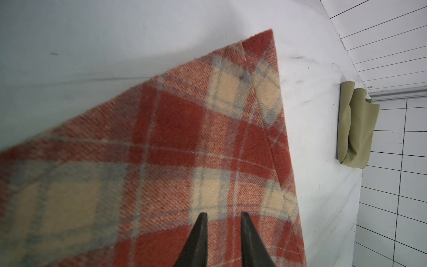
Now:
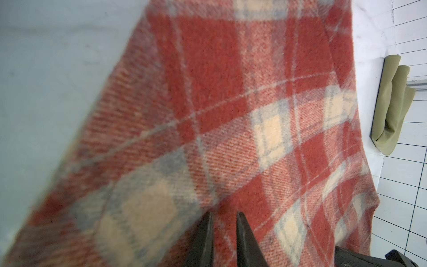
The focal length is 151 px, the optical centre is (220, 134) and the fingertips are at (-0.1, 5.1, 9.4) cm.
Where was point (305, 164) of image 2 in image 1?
[234, 238]
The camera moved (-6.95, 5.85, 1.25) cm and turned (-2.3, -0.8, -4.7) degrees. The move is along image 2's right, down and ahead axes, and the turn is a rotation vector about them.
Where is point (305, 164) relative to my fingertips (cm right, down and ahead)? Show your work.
Same point in image 1: (234, 238)
Lens distortion: small
Without the rotation = (234, 238) rotated by (2.3, 0.8, 4.7) degrees = (228, 230)
Parallax in x = 228 - 305 = -77 px
Pixels from centre = 228 - 220 = 8 px
Depth = (focal length * move right - pixels from centre * move ahead) / parallax = (151 * (-6.95) - 8 * 1.25) / (-77) = (-1049.45 - 10) / (-77) = -1059.45 / (-77) = 13.8 cm
Right of the camera: about 7.7 cm
Down from the camera: about 2.6 cm
From the fingertips = (right, down, depth) - fingertips = (7.7, 2.6, 13.8) - (-0.1, 5.1, 9.4) = (7.8, -2.5, 4.4) cm
Between the fingers? no
